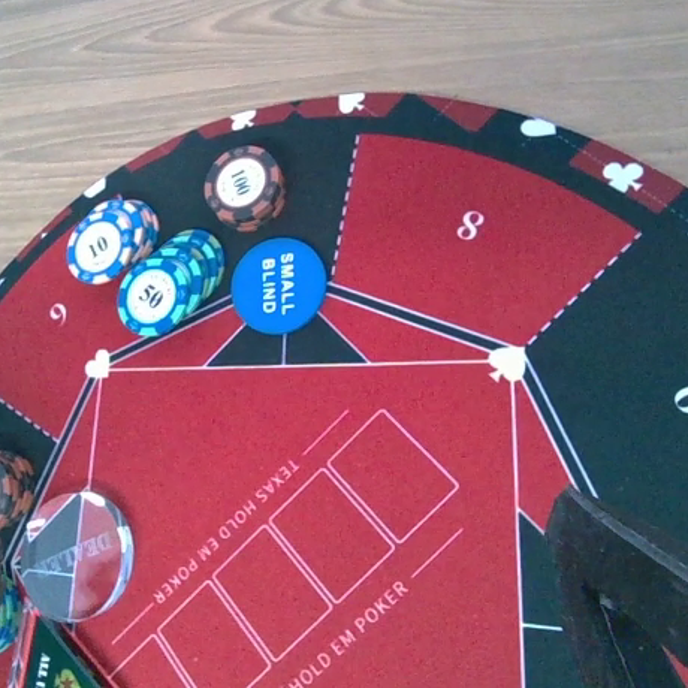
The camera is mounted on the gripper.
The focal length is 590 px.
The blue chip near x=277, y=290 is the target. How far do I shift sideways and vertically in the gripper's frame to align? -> It's 0.2 cm to the right and 3.6 cm down.
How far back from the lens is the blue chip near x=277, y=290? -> 28.4 cm from the camera.
